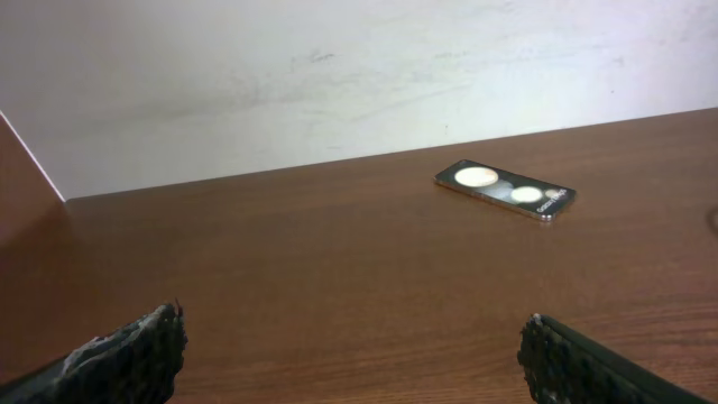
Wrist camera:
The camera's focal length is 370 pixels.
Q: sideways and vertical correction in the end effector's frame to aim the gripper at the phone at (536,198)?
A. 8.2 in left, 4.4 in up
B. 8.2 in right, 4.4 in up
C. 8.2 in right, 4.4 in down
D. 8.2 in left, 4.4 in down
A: C. 8.2 in right, 4.4 in down
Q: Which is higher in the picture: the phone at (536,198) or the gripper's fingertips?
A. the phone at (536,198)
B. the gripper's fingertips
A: A. the phone at (536,198)
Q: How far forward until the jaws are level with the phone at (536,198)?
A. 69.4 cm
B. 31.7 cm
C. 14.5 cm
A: B. 31.7 cm
